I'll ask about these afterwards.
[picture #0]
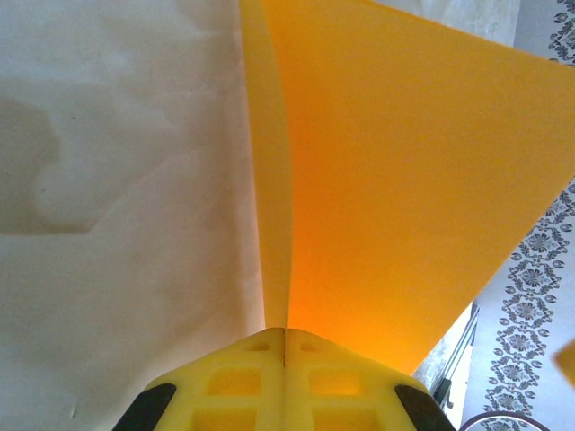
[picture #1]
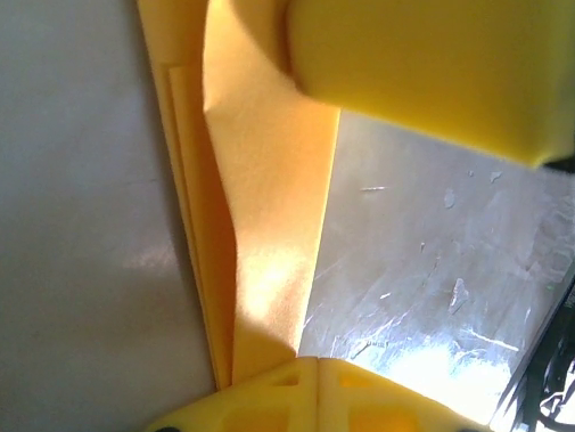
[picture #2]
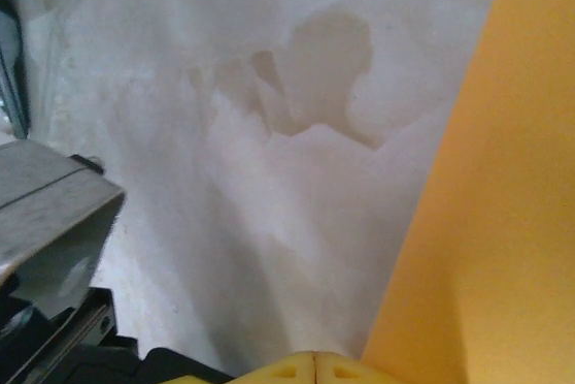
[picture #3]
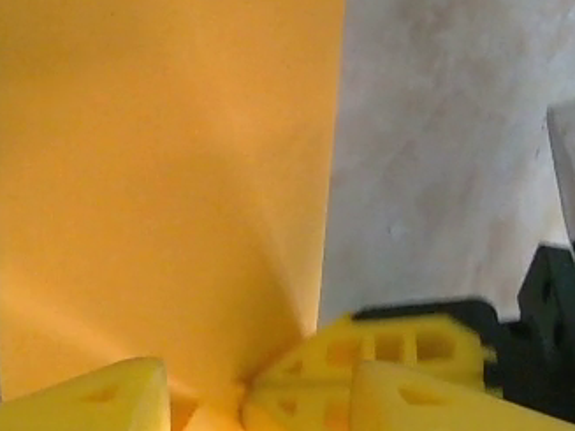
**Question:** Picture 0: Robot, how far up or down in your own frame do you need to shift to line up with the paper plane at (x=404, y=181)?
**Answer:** 3.6 cm up

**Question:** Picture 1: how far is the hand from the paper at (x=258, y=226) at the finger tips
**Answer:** 4.0 cm

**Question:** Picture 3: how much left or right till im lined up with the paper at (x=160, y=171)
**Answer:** 2.2 cm to the left

